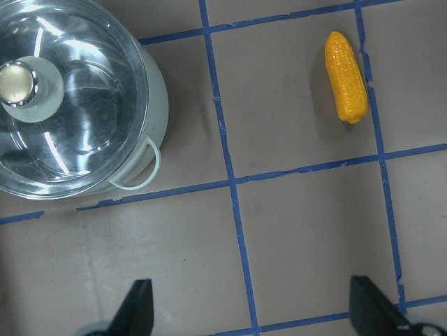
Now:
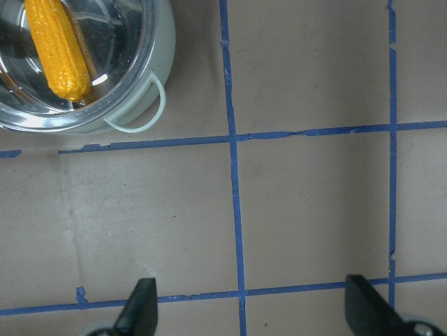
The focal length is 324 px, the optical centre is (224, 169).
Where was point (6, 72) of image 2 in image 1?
[26, 148]
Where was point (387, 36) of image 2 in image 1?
[364, 76]
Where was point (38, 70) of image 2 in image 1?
[52, 142]
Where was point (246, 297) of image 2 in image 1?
[261, 333]
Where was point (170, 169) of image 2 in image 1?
[177, 216]
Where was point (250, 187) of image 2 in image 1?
[253, 226]
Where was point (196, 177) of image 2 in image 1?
[202, 221]
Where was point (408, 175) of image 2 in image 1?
[403, 200]
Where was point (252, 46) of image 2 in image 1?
[241, 98]
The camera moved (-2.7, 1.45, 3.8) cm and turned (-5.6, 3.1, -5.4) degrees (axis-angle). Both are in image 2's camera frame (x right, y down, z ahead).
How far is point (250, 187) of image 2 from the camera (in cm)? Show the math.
Same point in image 1: (253, 226)
Lens distortion: small
Without the rotation = (253, 226) rotated by (5.6, -3.1, 5.4) degrees = (231, 195)
Parallax in x = 231 - 250 = -19 px
Pixels from centre = 231 - 224 = 7 px
Depth = (focal length * move right - pixels from centre * move ahead) / parallax = (324 * (-2.7) - 7 * 3.8) / (-19) = (-874.8 - 26.6) / (-19) = -901.4 / (-19) = 47.4 cm
